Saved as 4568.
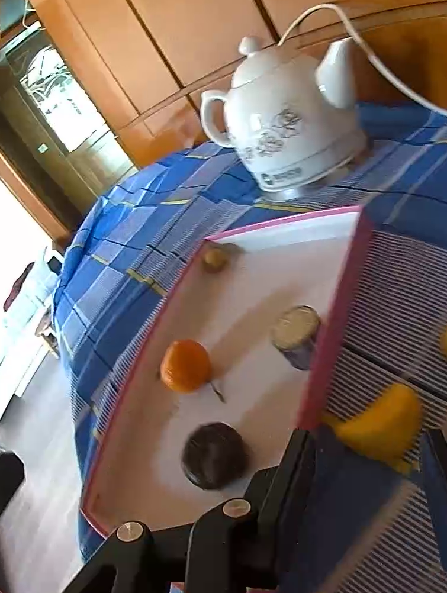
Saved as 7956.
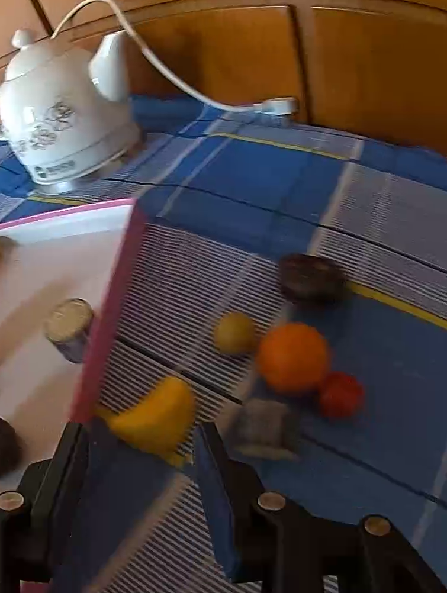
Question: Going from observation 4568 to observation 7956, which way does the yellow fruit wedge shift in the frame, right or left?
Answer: Left.

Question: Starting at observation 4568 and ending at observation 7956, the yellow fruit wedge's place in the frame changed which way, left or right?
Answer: Left.

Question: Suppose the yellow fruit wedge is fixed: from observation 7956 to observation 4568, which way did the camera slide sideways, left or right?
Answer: Left.

